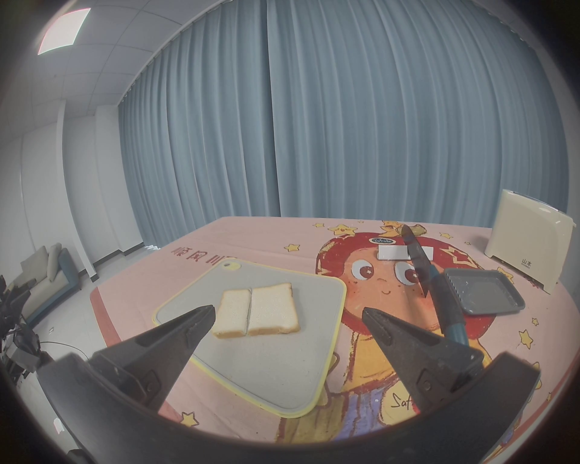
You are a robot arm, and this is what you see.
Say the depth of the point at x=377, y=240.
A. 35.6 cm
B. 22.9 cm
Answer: A
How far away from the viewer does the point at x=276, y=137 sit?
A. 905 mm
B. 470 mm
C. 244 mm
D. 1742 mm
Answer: A
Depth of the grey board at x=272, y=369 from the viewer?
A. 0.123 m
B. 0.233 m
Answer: A
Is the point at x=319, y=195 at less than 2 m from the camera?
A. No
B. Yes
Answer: B
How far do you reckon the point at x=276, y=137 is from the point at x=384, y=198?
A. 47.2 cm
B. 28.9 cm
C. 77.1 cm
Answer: C
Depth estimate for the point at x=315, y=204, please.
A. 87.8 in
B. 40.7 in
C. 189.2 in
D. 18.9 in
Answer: B
